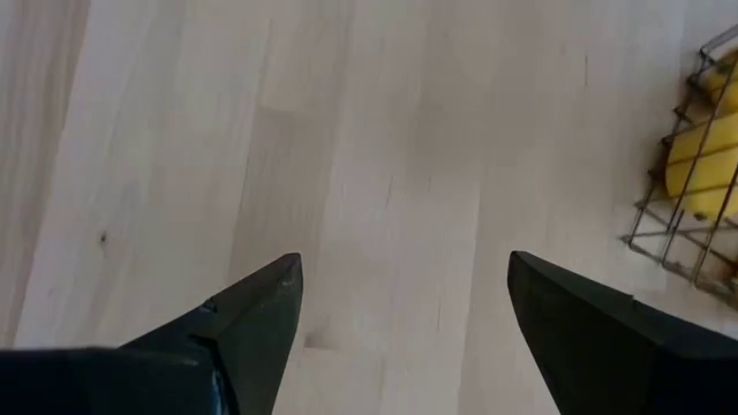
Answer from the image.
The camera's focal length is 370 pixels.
is the lemon basket at (683, 234) on the gripper's right side
Yes or no? Answer: Yes.
Determine the axial distance between the fingertips and the lemon basket at (683, 234). Use inches. Use a full sentence. Answer: Counting only the direction the gripper points, the lemon basket at (683, 234) is ahead of the jaw tips by 5.4 inches.
